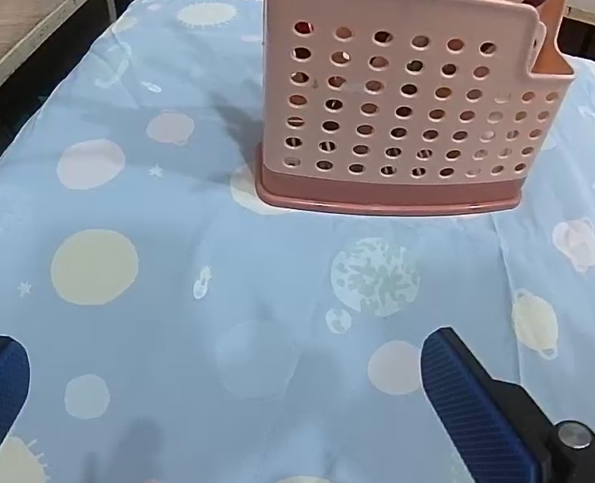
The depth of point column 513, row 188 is 0.313 m.
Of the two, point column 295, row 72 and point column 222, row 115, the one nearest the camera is point column 295, row 72.
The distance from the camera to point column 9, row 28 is 0.368 m.
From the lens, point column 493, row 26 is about 0.213 m away.
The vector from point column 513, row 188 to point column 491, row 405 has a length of 0.259 m.
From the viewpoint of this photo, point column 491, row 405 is 0.088 m away.
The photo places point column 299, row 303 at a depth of 0.265 m.
